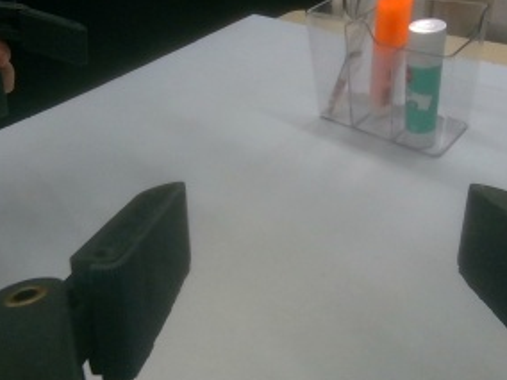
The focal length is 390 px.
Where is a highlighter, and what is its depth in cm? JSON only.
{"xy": [395, 2], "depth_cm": 26.8}
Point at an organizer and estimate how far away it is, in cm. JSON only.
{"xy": [411, 111], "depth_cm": 30.0}
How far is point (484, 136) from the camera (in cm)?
32.2
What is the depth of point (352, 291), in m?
0.231
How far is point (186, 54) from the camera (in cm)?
55.1
